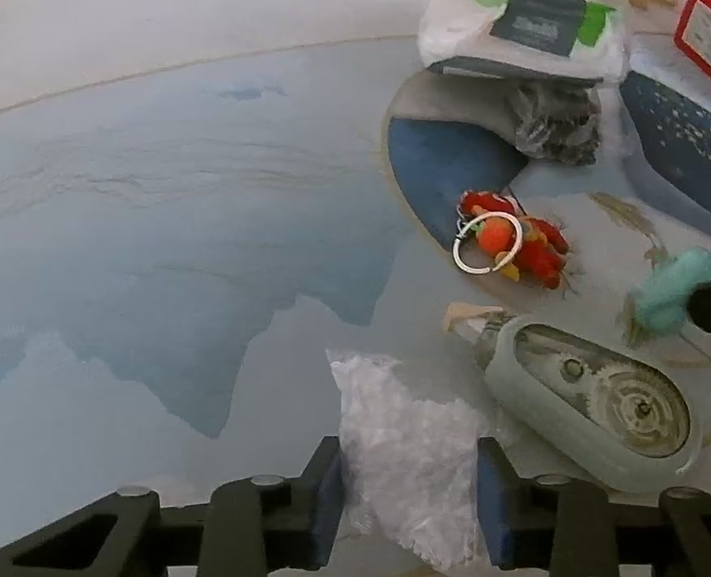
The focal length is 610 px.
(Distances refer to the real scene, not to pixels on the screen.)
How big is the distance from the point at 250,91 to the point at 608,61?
0.615 ft

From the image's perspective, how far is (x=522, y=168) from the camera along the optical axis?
286 millimetres

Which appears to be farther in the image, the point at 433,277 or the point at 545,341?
the point at 433,277

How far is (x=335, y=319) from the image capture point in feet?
0.734

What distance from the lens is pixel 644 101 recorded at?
1.132 feet

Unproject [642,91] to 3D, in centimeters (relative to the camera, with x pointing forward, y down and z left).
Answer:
(35.2, -13.1, -18.5)

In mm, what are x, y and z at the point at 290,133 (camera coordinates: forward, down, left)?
(292, -76, 33)

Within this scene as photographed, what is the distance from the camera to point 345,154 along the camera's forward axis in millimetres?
284

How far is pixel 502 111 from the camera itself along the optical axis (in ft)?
1.036

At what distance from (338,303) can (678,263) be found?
0.420 ft

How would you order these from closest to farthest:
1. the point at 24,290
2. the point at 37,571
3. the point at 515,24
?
the point at 37,571 < the point at 24,290 < the point at 515,24

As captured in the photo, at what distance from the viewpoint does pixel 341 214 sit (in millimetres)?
258

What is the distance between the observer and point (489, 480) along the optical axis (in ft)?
0.390

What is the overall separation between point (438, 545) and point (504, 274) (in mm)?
135

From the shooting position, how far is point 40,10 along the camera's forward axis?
38.4cm

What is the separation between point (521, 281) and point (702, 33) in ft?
1.009

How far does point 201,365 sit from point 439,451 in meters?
0.101

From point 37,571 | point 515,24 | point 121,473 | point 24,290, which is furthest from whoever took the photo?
point 515,24

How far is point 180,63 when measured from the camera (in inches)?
13.04

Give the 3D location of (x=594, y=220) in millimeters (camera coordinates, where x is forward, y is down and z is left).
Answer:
(268, -33, -111)

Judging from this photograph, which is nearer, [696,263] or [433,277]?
[696,263]

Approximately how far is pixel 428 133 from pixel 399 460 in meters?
0.201

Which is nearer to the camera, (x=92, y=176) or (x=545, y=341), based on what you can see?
(x=545, y=341)
